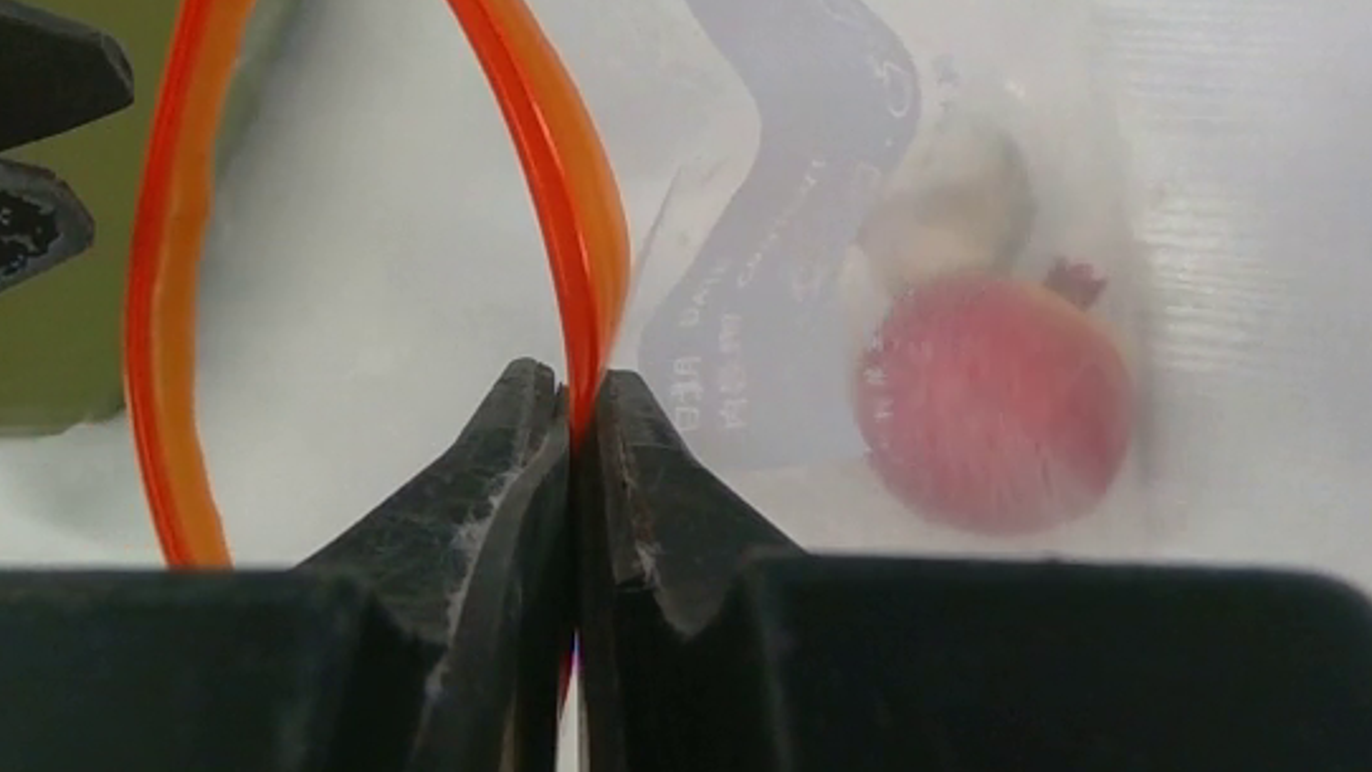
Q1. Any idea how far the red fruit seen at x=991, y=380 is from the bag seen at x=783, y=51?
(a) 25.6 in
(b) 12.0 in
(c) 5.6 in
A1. c

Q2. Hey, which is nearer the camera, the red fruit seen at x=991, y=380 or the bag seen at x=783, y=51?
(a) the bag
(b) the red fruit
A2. b

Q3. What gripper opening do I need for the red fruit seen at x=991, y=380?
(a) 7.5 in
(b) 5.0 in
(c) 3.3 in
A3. c

